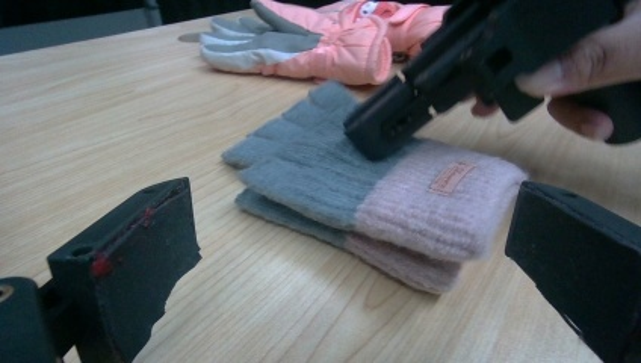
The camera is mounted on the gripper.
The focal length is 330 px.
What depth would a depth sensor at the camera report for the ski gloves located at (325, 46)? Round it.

31 centimetres.

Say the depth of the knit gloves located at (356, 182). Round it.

16 centimetres.

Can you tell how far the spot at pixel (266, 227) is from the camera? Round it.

17 centimetres.

